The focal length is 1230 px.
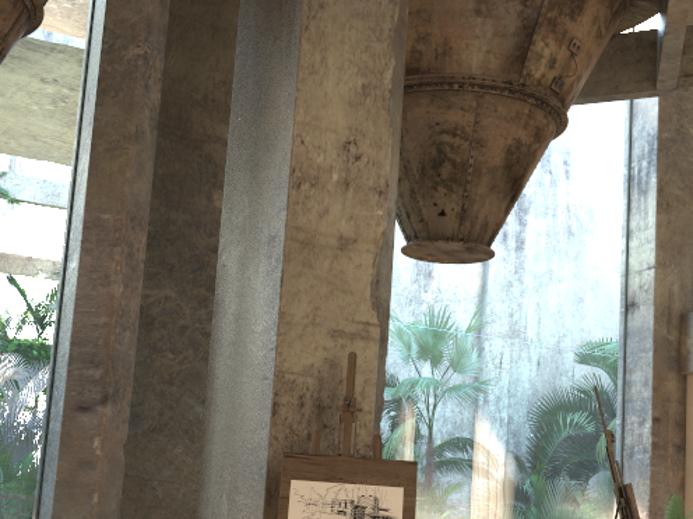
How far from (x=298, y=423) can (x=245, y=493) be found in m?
0.51

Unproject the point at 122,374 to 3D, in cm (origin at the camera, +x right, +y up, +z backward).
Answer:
(-144, -74, -781)

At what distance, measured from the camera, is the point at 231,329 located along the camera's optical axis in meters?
7.34

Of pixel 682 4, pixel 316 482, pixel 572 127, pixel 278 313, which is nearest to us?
pixel 316 482

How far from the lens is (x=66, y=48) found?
1867 inches

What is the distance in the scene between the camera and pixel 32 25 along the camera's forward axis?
378 inches

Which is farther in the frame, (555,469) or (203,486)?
(555,469)

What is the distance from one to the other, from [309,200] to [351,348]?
2.83 ft

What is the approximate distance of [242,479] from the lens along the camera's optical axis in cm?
680

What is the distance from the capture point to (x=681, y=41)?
11.1 metres

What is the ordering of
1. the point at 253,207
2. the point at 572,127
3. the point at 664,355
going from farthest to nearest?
the point at 572,127
the point at 664,355
the point at 253,207

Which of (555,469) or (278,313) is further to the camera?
(555,469)

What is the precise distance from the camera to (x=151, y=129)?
8.24 m

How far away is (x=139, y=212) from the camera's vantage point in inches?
317

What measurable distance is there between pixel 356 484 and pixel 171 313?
4265 millimetres

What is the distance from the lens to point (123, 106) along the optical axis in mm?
8081

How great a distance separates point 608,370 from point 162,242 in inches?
1939

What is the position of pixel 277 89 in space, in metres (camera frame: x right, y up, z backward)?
(-0.41, 0.99, -7.26)

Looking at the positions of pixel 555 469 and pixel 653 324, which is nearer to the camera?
pixel 653 324

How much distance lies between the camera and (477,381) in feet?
185

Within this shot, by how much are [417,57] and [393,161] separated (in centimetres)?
160

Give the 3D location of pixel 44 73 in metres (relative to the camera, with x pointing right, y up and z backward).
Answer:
(-11.83, 7.27, -48.10)

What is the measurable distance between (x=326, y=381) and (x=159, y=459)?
12.7ft
